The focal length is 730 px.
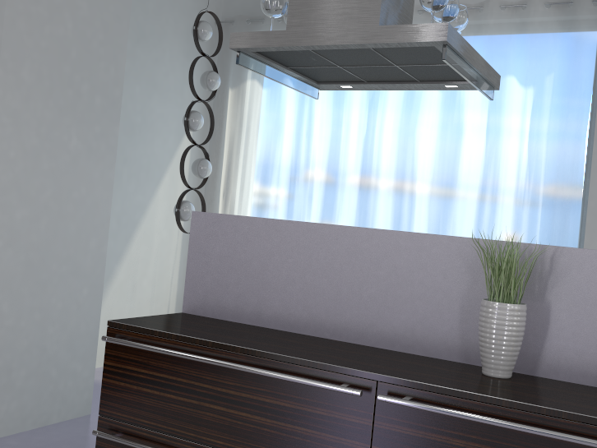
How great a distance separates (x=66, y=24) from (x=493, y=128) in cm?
317

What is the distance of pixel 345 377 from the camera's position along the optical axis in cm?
230

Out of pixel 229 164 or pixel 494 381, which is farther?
pixel 229 164

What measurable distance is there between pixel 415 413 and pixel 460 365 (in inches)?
16.9

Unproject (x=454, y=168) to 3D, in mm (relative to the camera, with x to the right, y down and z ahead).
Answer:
(1208, -428, 5677)

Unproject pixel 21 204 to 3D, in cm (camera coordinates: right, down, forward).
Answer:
(-147, -10, 385)

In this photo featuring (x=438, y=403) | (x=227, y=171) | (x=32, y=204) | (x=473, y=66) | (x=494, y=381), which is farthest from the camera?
(x=227, y=171)

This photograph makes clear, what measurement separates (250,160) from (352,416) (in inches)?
174

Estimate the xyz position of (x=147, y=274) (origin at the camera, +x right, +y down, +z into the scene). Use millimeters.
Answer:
(-1284, 434, 6181)

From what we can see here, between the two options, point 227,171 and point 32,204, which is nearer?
point 32,204

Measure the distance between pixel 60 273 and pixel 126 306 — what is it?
6.17ft

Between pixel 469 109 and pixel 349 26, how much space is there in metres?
2.92

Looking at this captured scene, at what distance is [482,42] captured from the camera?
5569 mm

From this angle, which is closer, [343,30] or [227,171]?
[343,30]

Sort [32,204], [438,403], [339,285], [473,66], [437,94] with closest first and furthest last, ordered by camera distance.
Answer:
[438,403] < [339,285] < [473,66] < [32,204] < [437,94]

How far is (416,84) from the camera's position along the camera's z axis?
3602 mm

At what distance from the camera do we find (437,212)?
5678 millimetres

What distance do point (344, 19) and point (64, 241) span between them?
2.14 m

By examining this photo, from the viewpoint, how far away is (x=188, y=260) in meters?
3.18

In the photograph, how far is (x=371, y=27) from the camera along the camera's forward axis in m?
2.90

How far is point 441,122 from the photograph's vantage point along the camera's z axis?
5679 millimetres

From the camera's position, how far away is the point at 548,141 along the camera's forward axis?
17.7 ft

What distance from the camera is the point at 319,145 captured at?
244 inches
